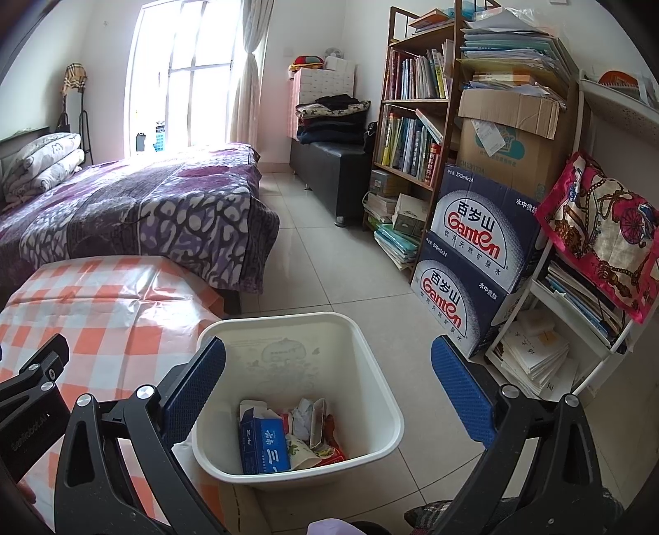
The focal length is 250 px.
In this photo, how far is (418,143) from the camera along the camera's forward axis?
2.819ft

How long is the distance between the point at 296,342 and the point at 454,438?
435mm

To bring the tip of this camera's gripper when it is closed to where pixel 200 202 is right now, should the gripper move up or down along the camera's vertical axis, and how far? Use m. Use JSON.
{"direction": "up", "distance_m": 0.189}

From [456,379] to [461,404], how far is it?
0.034 ft

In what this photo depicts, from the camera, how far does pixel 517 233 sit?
474 mm

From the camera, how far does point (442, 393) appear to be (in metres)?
0.540

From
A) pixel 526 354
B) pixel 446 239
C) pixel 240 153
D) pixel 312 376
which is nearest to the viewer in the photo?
pixel 312 376

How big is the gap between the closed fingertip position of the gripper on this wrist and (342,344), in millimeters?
260

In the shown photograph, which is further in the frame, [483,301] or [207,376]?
[483,301]

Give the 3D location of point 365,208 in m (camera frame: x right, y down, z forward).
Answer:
(0.174, -0.291, 1.203)

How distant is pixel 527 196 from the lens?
42.9cm

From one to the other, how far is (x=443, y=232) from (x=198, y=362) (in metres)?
0.779

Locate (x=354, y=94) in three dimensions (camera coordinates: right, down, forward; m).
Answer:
(0.200, -1.450, 1.753)

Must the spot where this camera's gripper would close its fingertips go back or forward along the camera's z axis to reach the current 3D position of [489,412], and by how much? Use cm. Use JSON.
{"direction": "back", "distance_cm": 7.2}

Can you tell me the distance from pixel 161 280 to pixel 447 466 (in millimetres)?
694

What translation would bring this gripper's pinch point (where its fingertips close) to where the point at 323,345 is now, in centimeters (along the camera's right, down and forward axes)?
(-1.1, 8.7, 26.7)

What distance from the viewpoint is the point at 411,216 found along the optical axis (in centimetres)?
87.9

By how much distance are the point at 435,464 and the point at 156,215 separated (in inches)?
32.61

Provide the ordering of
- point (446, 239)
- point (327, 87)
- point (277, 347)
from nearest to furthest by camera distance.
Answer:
1. point (277, 347)
2. point (446, 239)
3. point (327, 87)

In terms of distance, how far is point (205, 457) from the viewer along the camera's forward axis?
6.74 inches

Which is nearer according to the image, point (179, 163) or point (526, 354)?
point (526, 354)

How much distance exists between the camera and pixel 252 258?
582mm

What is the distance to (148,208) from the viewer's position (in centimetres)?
47.7

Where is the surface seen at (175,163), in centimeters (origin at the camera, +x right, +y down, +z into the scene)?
(-68.5, -46.8, 90.3)

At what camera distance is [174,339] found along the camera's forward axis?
289 mm

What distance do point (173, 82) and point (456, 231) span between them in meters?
2.751

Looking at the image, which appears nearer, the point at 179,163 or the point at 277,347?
the point at 277,347
